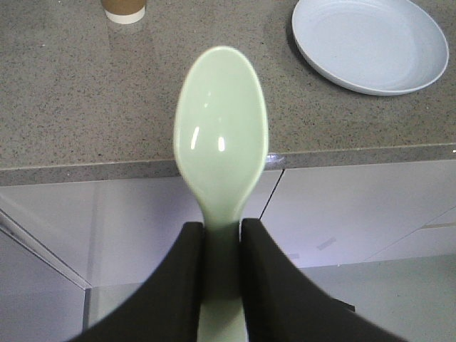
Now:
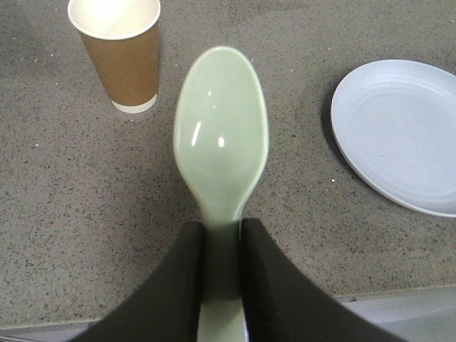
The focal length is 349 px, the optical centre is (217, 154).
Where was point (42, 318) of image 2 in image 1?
[52, 162]
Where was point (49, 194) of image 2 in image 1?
[55, 80]
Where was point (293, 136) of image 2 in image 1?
[262, 43]
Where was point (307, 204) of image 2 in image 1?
[270, 91]
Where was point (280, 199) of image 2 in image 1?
hidden
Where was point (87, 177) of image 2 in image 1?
[86, 69]
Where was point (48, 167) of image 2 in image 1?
[53, 60]
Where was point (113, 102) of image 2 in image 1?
[107, 13]
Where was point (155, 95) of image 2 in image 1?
[143, 8]
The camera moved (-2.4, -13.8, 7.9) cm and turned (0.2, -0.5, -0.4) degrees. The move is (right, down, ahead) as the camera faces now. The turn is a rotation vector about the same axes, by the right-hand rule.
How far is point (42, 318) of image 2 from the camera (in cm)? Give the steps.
Same point in image 1: (52, 162)
Lens distortion: small
Corrected for the turn = (52, 162) rotated by (-0.2, 0.5, 0.4) degrees = (56, 162)
Parallax in y = 162 - 318 = -156 px
Pixels from centre = 162 - 154 = 8 px
Depth = (focal length * move down - pixels from centre * move ahead) / parallax = (349 * (-13.8) - 8 * 7.9) / (-156) = (-4816.2 - 63.2) / (-156) = -4879.4 / (-156) = 31.3 cm
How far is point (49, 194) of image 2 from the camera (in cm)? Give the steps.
Same point in image 1: (55, 80)
Lens distortion: small
Corrected for the turn = (55, 80) rotated by (-0.2, 0.5, 0.4) degrees = (59, 80)
Parallax in y = 80 - 194 = -114 px
Pixels from centre = 80 - 154 = -74 px
Depth = (focal length * move down - pixels from centre * move ahead) / parallax = (349 * (-13.8) - (-74) * 7.9) / (-114) = (-4816.2 - (-584.6)) / (-114) = -4231.6 / (-114) = 37.1 cm
